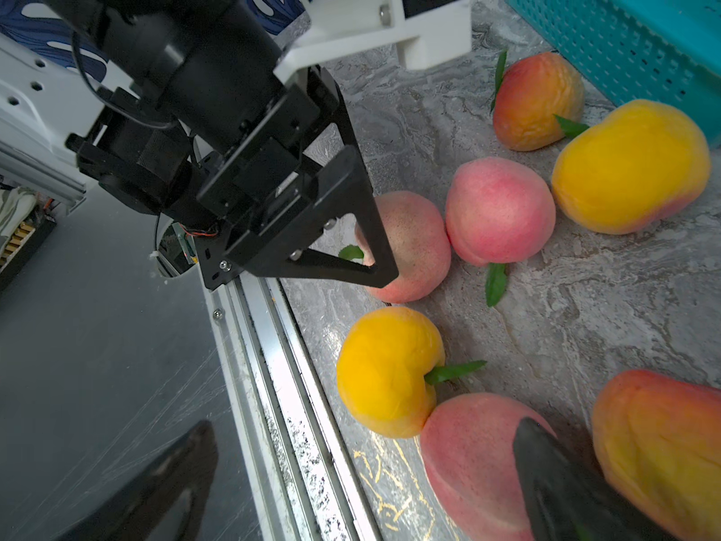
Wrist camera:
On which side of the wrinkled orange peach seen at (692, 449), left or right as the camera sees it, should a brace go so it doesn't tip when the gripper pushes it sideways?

right

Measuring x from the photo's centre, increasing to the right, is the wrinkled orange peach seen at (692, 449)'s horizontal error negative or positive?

positive

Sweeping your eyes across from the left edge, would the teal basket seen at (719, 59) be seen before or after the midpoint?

after

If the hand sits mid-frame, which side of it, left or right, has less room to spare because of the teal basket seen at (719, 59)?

right

